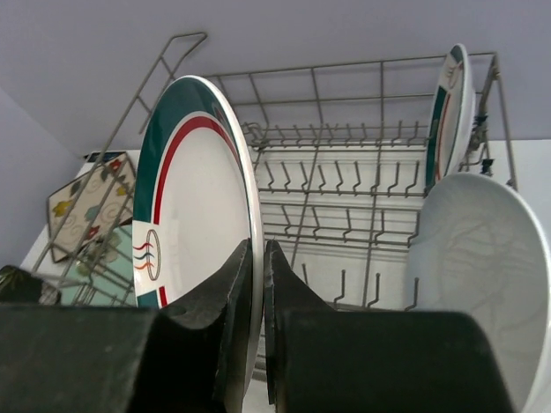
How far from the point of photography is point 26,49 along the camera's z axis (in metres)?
0.632

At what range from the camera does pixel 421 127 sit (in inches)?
23.28

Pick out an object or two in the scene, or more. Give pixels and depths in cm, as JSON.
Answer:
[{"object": "white oval plate", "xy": [479, 269], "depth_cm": 29.7}]

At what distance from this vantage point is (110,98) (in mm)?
699

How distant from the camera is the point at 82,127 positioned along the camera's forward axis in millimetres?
787

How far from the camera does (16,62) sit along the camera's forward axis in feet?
2.163

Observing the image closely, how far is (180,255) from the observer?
254 millimetres

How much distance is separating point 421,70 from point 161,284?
47.7cm

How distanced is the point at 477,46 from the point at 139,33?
51.3 centimetres

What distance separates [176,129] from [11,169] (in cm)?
71.1

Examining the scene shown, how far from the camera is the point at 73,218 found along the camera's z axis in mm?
733

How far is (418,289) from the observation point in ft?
1.345

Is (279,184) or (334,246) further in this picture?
(279,184)

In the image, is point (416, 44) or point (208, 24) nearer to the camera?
point (416, 44)

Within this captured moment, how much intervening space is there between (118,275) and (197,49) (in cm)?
40.6

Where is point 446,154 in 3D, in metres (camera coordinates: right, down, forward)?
(0.228, -0.069, 0.460)

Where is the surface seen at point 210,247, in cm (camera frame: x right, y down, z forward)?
(-4.2, 2.7, 22.3)

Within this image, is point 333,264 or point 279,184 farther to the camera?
point 279,184
